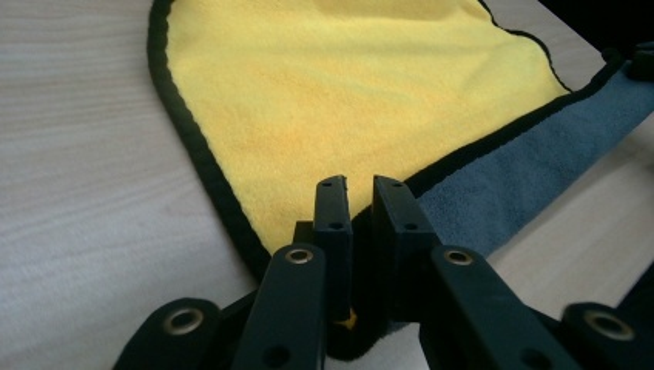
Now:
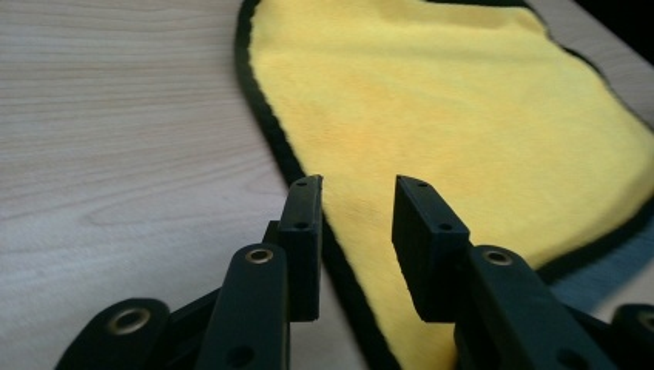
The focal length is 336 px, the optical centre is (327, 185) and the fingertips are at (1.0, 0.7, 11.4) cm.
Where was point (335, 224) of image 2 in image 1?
[261, 229]
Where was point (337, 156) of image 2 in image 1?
[263, 160]
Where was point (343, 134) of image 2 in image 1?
[270, 136]
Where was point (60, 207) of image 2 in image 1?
out of view
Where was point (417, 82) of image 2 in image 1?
[355, 76]
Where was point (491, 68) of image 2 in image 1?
[434, 57]
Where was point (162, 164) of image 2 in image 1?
[67, 192]
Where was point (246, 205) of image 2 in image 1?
[165, 230]
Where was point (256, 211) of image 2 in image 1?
[178, 236]
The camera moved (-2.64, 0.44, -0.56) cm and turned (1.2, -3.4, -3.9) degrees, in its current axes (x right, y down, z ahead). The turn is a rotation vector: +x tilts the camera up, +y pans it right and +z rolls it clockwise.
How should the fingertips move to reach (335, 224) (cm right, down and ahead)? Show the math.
Match in image 1: (261, 229)
Lens distortion: small
Corrected for the turn = (261, 229) rotated by (-1.2, 3.4, 3.9) degrees = (278, 232)
Parallax in x = 278 - 335 = -57 px
Pixels from centre = 278 - 327 = -49 px
Depth = (focal length * move right - pixels from centre * move ahead) / parallax = (336 * (-2.64) - (-49) * (-0.56)) / (-57) = (-887.04 - 27.44) / (-57) = -914.48 / (-57) = 16.0 cm
Right of the camera = (x - centre x) * depth / focal length = (335 - 327) * 16.0 / 336 = 0.4 cm
Down from the camera = (y - centre y) * depth / focal length = (224 - 185) * 16.0 / 336 = 1.9 cm
Offset = (right, down, depth) - fingertips = (0.4, 1.9, 16.0) - (1.0, 0.7, 11.4) = (-0.6, 1.2, 4.6) cm
Would the fingertips close on that exact spot? no
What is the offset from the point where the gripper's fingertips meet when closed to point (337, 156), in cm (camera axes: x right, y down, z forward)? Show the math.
Match in image 1: (263, 160)
Lens distortion: small
Corrected for the turn = (263, 160) rotated by (-1.2, 3.4, 3.9) degrees = (285, 164)
Parallax in x = 285 - 337 = -52 px
Pixels from centre = 285 - 327 = -42 px
Depth = (focal length * move right - pixels from centre * move ahead) / parallax = (336 * (-2.64) - (-42) * (-0.56)) / (-52) = (-887.04 - 23.52) / (-52) = -910.56 / (-52) = 17.5 cm
Right of the camera = (x - centre x) * depth / focal length = (337 - 327) * 17.5 / 336 = 0.5 cm
Down from the camera = (y - centre y) * depth / focal length = (156 - 185) * 17.5 / 336 = -1.5 cm
Offset = (right, down, depth) - fingertips = (0.5, -1.5, 17.5) - (1.0, 0.7, 11.4) = (-0.5, -2.2, 6.1) cm
Would the fingertips close on that exact spot? no
